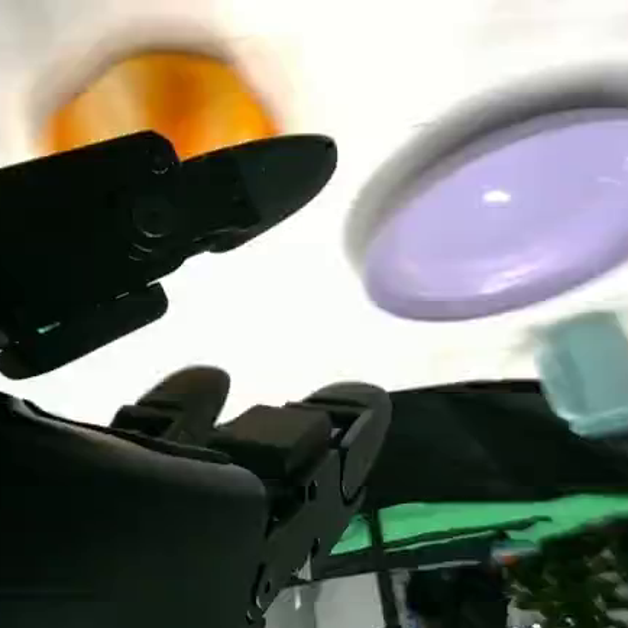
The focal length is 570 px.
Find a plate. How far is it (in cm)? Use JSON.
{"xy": [524, 217], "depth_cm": 35.7}
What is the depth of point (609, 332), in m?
0.512
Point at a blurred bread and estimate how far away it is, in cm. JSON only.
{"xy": [164, 100], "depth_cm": 21.0}
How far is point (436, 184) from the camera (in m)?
0.269
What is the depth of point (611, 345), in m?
0.507
